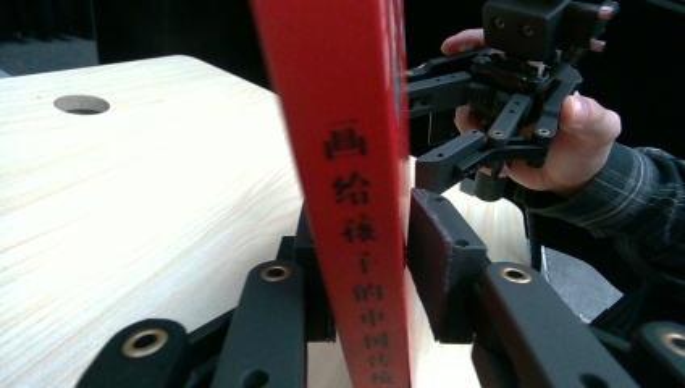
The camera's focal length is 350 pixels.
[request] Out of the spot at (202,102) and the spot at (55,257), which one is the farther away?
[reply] the spot at (202,102)
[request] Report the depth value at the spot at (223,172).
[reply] approximately 14.3 in
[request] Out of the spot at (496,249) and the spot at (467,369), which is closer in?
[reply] the spot at (467,369)
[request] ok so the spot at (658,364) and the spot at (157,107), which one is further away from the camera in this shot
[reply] the spot at (157,107)
